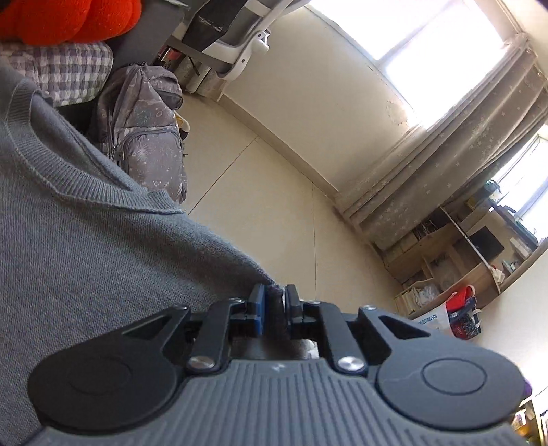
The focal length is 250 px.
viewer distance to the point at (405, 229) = 1.98 metres
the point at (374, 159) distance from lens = 1.97 metres
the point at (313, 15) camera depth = 1.45 metres
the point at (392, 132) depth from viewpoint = 1.85 metres
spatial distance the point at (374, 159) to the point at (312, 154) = 0.53 metres
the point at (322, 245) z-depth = 1.44 metres
